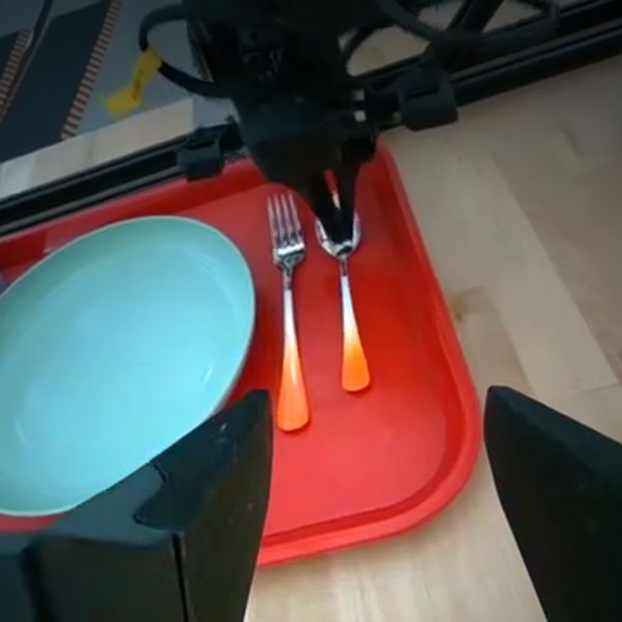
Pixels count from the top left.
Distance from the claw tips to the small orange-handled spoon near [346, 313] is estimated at 11.2 inches.
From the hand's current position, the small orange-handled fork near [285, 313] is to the left.
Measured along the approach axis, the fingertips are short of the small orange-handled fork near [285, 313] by 11.4 inches.
